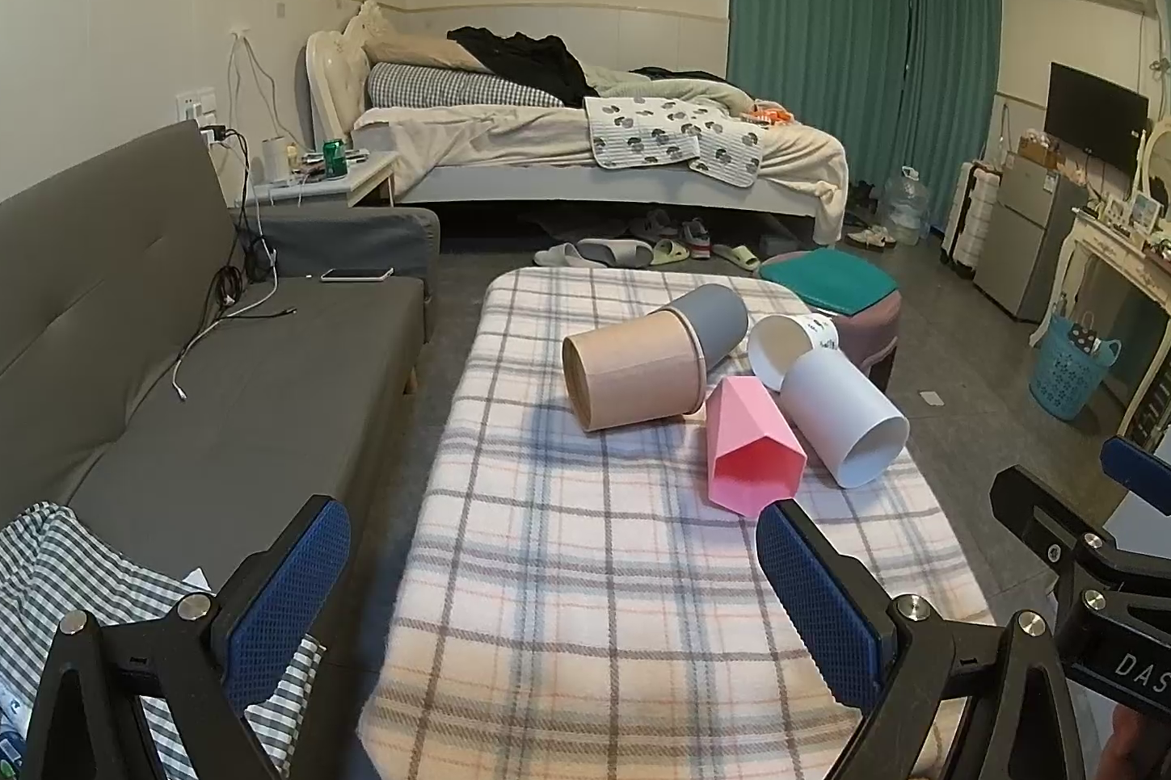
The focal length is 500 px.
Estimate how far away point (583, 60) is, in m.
2.798
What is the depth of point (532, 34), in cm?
270.0
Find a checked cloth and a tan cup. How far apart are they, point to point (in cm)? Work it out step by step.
Checked cloth: at (599, 662), depth ≈ 22.6 cm
Tan cup: at (634, 371), depth ≈ 34.4 cm
Offset in the image plane ≈ 15.5 cm
Depth offset = 34.4 − 22.6 = 11.8 cm
Straight-line distance = √(offset in the image plane² + depth offset²) = √(15.5² + 11.8²) = 19.5 cm
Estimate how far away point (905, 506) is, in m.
0.302
